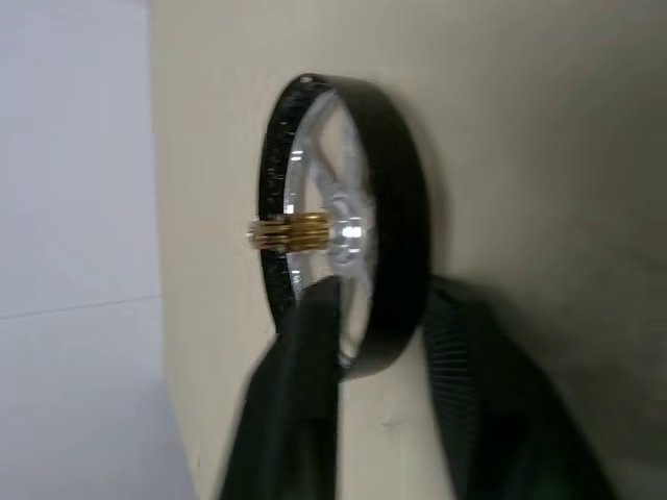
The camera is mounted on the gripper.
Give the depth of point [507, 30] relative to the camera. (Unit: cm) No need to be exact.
8 cm
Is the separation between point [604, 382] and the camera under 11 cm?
Yes
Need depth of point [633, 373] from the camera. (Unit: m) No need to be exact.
0.07 m
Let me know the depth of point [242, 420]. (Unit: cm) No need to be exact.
6 cm
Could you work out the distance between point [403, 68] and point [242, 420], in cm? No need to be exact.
9 cm
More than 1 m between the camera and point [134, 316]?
No
